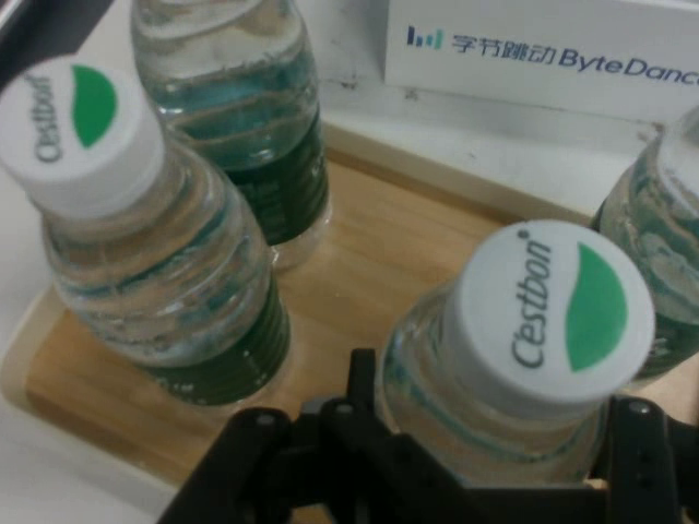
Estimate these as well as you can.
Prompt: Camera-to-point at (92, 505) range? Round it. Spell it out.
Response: eleven inches

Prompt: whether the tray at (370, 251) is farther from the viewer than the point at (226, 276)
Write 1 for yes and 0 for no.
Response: 1

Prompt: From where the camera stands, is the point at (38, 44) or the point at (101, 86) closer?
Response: the point at (101, 86)

